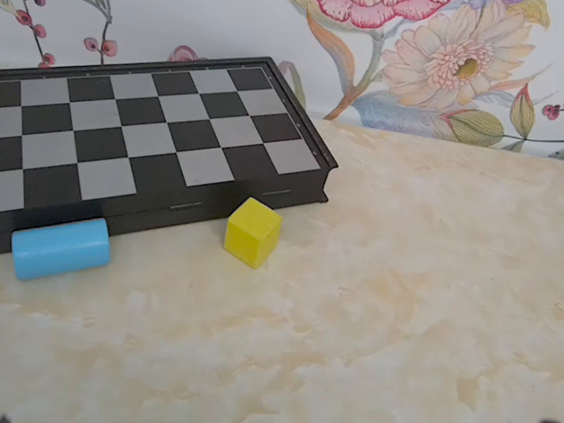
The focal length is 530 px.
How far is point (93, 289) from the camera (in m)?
0.345
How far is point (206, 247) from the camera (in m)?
0.386
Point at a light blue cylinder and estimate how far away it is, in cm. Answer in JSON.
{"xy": [58, 249], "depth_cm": 33.5}
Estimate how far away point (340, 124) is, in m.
0.531
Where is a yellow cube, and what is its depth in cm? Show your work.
Pixel: (253, 229)
Endpoints: (236, 255), (268, 208)
Size in pixels = sqrt((268 - 236)^2 + (255 - 208)^2) = 57 px
Physical size ≈ 3.9 cm
Distance = focal length * physical size / size in pixels = 530 * 3.9 / 57 = 36.3 cm
